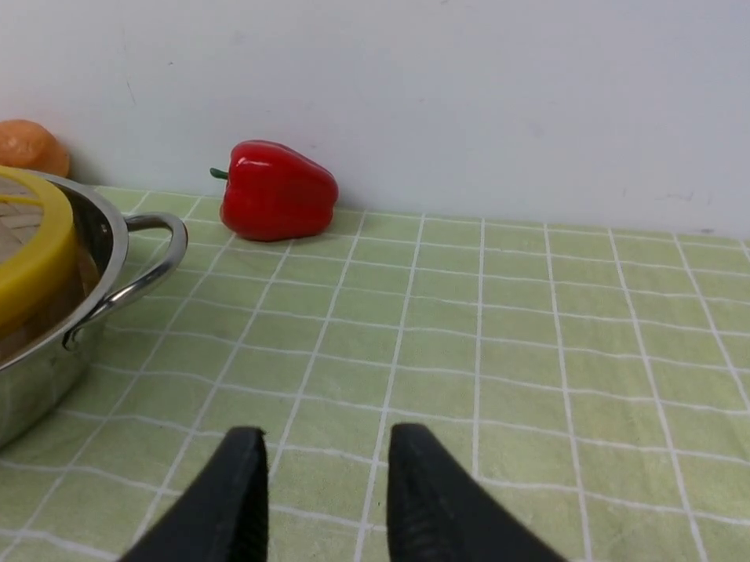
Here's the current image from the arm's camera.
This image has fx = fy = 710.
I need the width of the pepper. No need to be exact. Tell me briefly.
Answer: The pepper has a width of 88 mm.
